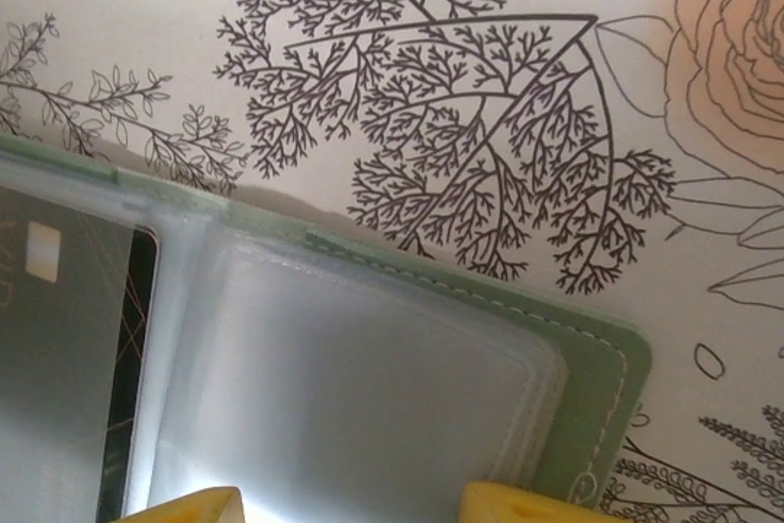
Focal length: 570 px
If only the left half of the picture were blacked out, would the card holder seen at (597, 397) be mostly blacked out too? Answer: no
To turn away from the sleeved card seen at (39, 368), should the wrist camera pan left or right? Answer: right
